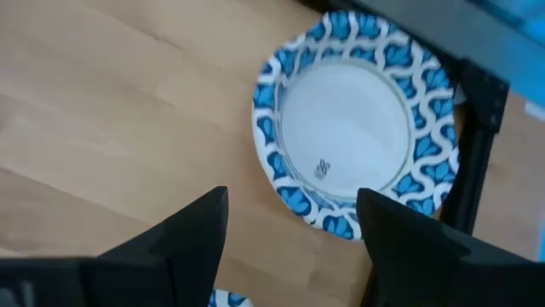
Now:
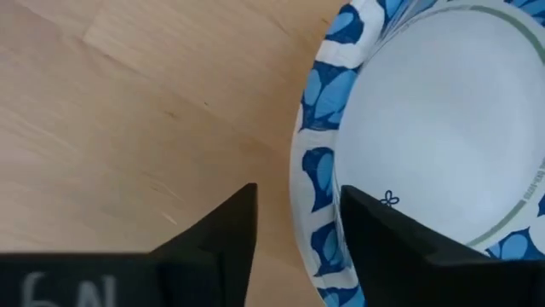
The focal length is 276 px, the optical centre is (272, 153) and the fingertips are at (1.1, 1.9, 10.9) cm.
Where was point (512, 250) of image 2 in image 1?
[404, 184]
